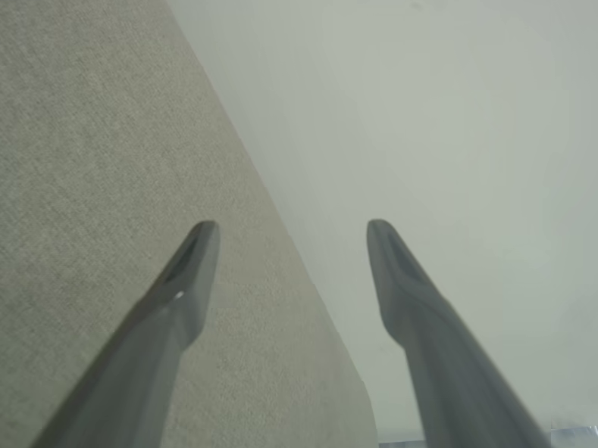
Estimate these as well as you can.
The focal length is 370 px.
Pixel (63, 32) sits 21 cm from the camera.
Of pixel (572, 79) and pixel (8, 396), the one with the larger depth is pixel (572, 79).
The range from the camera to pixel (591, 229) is 69 cm.
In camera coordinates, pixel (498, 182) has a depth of 66 cm.
